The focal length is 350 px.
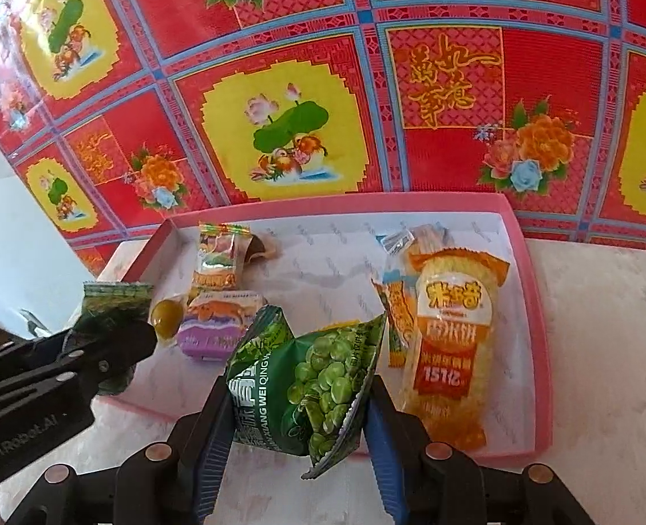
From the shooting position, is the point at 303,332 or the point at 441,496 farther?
the point at 303,332

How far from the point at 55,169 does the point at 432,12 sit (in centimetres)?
38.4

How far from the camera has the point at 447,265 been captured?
0.16 m

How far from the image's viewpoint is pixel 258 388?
0.10 metres

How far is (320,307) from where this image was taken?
23.0 cm

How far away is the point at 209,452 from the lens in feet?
0.24

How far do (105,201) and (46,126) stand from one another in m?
0.11

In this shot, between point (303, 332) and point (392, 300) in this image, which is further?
point (303, 332)

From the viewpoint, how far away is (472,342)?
147 mm

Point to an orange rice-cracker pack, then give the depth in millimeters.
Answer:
[455, 345], 148 millimeters

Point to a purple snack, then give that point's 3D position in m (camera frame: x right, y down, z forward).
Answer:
(218, 328), at (-0.066, 0.041, 0.212)

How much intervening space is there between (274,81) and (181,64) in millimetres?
70

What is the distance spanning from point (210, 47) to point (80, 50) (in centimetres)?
12.2

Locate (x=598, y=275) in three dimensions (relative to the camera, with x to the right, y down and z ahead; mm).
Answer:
(198, 3, 196)

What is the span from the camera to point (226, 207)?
0.29 metres

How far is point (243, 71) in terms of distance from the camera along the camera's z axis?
0.674ft

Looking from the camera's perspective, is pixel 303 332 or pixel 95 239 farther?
pixel 95 239

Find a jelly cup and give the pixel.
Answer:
(165,316)

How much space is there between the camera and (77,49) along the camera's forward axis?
195 mm

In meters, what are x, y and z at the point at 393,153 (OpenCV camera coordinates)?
(0.048, -0.075, 0.229)
